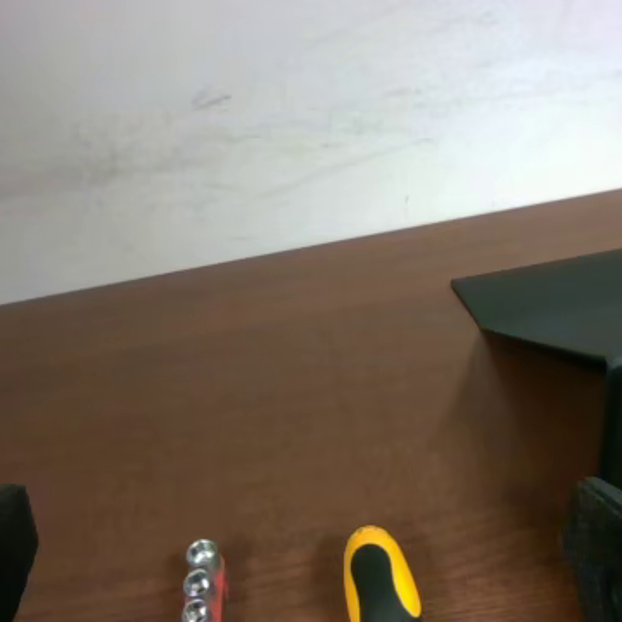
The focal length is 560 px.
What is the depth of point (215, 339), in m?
0.49
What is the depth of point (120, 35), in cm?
51.7
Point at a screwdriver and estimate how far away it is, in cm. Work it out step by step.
Location: (382, 596)
Endpoints: (344, 573), (410, 573)
Apparent size = 410 - 344 = 66 px
Real size ≈ 2.8 cm
Distance = focal length · real size / apparent size = 560 · 2.8 / 66 = 23.8 cm
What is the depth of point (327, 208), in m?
0.61
